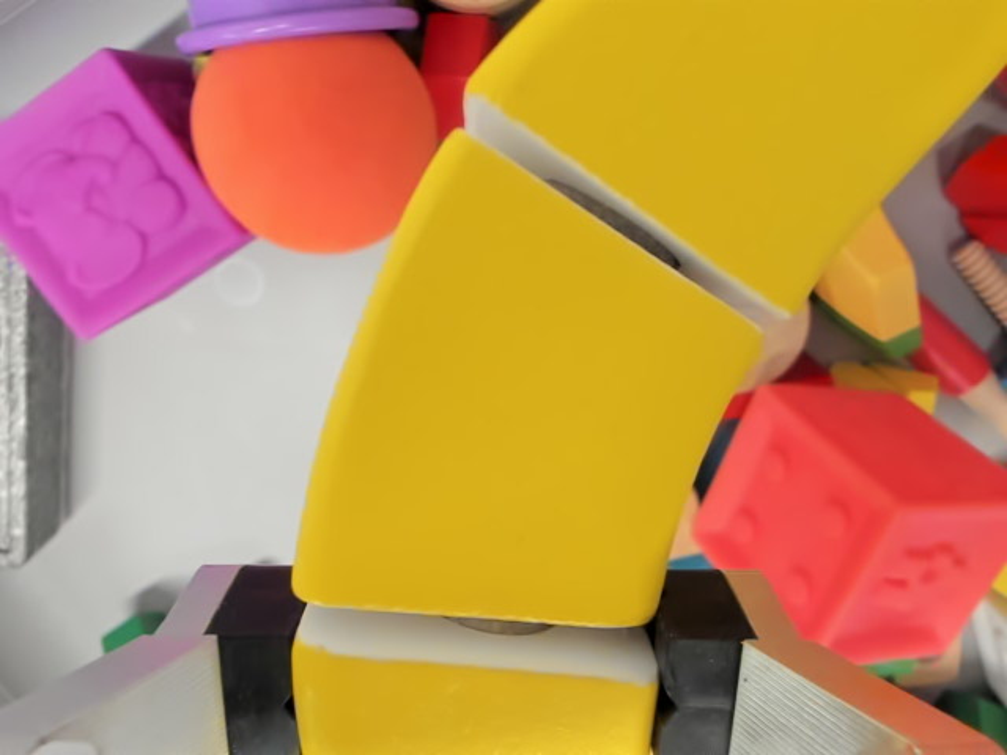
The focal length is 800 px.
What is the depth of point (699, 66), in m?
0.079
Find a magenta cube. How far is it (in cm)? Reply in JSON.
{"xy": [101, 189], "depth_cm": 20.5}
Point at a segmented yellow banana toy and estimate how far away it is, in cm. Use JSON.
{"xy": [534, 395], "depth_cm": 8.5}
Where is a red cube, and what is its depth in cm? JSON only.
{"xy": [858, 513], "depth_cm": 19.1}
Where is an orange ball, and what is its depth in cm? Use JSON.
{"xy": [312, 140], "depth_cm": 18.0}
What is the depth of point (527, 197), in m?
0.080
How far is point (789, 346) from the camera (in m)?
0.229
